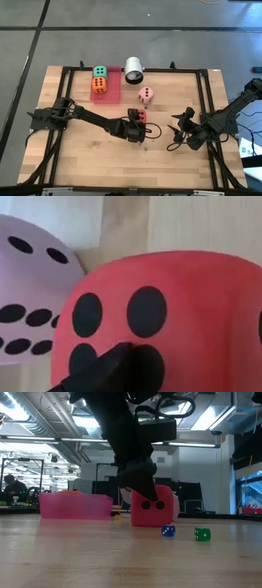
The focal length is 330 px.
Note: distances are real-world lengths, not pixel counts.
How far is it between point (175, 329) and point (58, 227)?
0.527 ft

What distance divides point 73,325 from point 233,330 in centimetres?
5.8

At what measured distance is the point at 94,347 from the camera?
112mm

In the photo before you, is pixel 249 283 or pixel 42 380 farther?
pixel 42 380

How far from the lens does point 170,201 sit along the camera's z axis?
0.572 feet

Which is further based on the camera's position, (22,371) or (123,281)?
(22,371)

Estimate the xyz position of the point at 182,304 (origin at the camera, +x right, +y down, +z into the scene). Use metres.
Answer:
(0.015, 0.003, 0.095)

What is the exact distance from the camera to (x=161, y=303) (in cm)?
9.8

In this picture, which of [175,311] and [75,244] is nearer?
[175,311]

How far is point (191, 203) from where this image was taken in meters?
0.166

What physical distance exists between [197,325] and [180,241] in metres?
0.085

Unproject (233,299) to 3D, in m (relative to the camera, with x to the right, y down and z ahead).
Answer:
(0.031, 0.002, 0.096)

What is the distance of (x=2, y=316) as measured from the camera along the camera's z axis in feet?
0.628

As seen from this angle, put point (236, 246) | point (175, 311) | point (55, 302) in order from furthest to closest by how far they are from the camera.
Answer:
point (55, 302), point (236, 246), point (175, 311)

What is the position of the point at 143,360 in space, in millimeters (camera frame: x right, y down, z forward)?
(4, 20, 99)

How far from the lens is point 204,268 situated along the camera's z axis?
0.100 meters

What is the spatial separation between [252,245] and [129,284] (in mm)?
69

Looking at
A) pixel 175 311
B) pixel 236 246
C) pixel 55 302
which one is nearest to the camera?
pixel 175 311

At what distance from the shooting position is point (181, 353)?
0.303 feet

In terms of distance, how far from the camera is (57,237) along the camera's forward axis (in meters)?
0.232

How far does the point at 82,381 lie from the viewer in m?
0.077

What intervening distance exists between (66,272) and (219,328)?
0.136 metres

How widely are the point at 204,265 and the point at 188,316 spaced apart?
1.8 cm
